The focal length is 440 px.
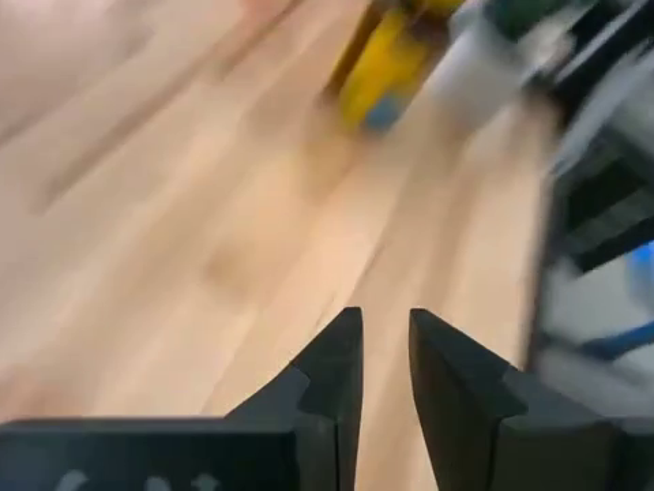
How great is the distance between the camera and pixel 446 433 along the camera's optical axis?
7.7 centimetres

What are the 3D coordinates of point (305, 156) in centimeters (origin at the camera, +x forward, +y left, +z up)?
(34.4, 1.6, 6.9)

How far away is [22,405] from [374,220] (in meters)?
0.240

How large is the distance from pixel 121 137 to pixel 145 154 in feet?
0.061

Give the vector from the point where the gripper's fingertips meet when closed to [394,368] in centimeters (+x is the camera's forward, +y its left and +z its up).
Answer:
(17.7, -2.9, -6.0)

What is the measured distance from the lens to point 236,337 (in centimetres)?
25.7

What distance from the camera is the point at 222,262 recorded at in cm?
27.5

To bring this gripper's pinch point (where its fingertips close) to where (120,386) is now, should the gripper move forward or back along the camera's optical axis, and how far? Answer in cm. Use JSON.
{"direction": "forward", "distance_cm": 11.4}

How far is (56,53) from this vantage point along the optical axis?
301 mm

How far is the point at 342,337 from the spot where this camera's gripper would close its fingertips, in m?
0.025

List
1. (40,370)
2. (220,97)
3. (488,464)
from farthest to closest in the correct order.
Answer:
(220,97)
(40,370)
(488,464)

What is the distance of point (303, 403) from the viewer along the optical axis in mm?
62

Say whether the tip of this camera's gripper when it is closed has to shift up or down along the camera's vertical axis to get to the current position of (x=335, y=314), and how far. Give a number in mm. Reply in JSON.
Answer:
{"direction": "down", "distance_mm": 25}

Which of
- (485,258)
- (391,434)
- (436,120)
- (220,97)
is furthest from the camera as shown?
(436,120)

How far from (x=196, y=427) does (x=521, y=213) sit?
1.427ft

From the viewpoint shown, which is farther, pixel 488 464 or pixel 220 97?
pixel 220 97

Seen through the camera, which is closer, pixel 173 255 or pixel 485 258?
pixel 173 255

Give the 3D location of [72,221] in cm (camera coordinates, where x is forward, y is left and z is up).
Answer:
(25.2, 14.2, 1.3)

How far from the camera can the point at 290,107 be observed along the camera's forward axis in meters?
0.364

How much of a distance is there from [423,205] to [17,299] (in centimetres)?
28.3

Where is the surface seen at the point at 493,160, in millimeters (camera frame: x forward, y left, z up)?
(443, -171, 87)

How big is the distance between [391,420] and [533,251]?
0.224m

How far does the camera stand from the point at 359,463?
248 millimetres

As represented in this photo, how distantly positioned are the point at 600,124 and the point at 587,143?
0.105 feet

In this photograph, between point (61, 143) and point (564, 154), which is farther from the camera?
point (564, 154)

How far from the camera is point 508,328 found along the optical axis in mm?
342

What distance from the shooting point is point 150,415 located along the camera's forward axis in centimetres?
22.2
